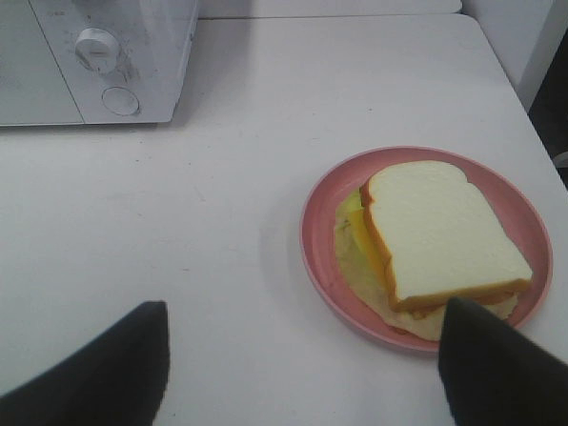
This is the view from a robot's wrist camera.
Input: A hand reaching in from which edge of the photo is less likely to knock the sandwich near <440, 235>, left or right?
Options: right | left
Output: left
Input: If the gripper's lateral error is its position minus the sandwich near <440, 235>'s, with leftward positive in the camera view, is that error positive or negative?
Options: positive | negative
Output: positive
